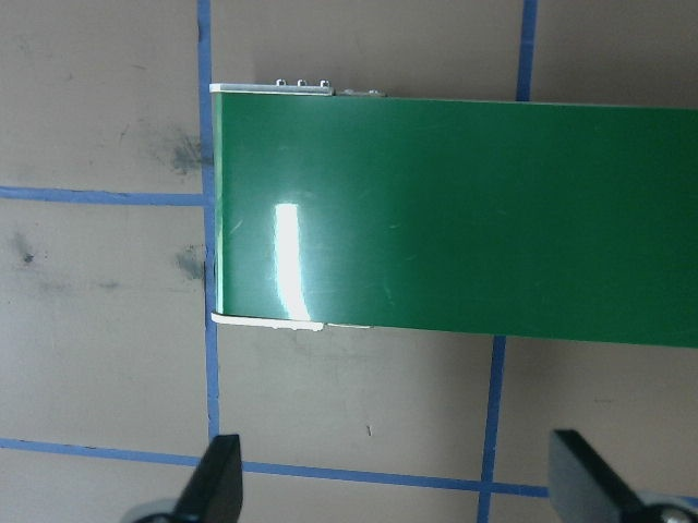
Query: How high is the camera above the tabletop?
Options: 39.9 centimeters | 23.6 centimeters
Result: 39.9 centimeters
